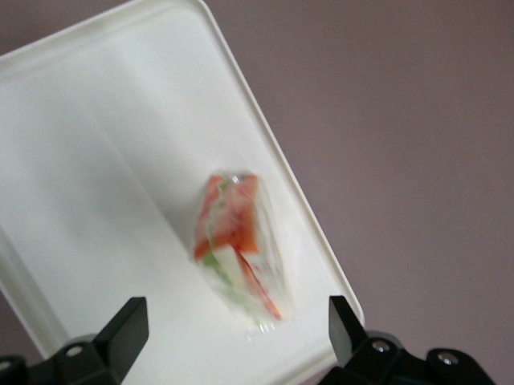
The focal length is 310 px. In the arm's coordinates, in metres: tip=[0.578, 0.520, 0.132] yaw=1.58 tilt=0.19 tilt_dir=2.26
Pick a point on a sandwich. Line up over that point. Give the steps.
Sandwich: pixel (237, 249)
Spot straight below the gripper: (234, 266)
Offset right in the image ≈ 0.002 m
Offset up in the image ≈ 0.014 m
Image right, in the arm's axes = (cos(yaw), sin(yaw)) = (cos(1.58), sin(1.58)) = (-0.009, 1.000)
Image up, in the arm's axes = (-sin(yaw), cos(yaw)) = (-1.000, -0.009)
Move = offset right × image right + offset up × image up = 0.002 × (-0.009, 1.000) + 0.014 × (-1.000, -0.009) = (-0.014, 0.002) m
Goal = tip + move = (0.578, 0.520) + (-0.014, 0.002) = (0.564, 0.522) m
Distance to move = √((-0.014)² + 0.002²) = 0.014 m
Lined up before moving (within 0.02 m)? 0.014 < 0.02, so yes
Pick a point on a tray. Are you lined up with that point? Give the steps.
Tray: pixel (96, 160)
Spot straight below the gripper: (234, 266)
Offset right in the image ≈ -0.116 m
Offset up in the image ≈ 0.083 m
Image right, in the arm's axes = (cos(yaw), sin(yaw)) = (cos(1.58), sin(1.58)) = (-0.009, 1.000)
Image up, in the arm's axes = (-sin(yaw), cos(yaw)) = (-1.000, -0.009)
Move = offset right × image right + offset up × image up = -0.116 × (-0.009, 1.000) + 0.083 × (-1.000, -0.009) = (-0.082, -0.117) m
Goal = tip + move = (0.578, 0.520) + (-0.082, -0.117) = (0.496, 0.403) m
Distance to move = √((-0.082)² + (-0.117)²) = 0.143 m
Lined up (within 0.02 m)? 0.143 ≥ 0.02, so no
